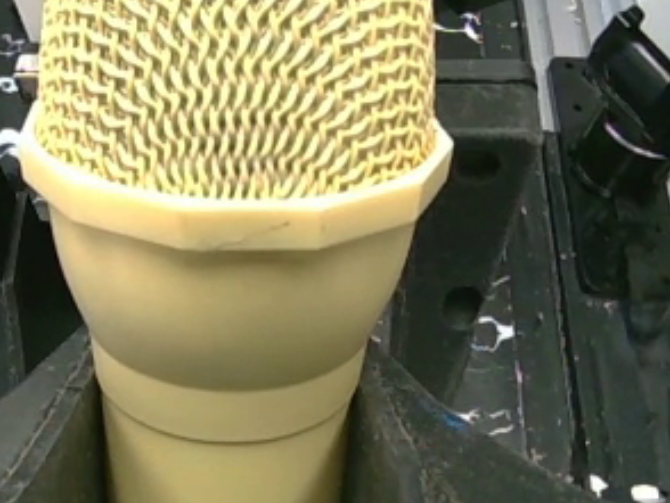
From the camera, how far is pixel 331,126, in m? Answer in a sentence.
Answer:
The distance from the camera to pixel 331,126 is 0.089 m.
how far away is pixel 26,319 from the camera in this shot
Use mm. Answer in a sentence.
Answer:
The range from the camera to pixel 26,319 is 191 mm.
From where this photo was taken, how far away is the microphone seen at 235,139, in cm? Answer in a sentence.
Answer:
The camera is separated from the microphone seen at 235,139 by 8.7 cm.
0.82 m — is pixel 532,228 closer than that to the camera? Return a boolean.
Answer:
True
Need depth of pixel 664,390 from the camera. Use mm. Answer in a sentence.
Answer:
Along the camera's viewing axis, pixel 664,390 is 577 mm out.
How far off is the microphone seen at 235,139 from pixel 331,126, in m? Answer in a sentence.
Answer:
Pixel 331,126 and the microphone seen at 235,139 sit about 0.010 m from each other.
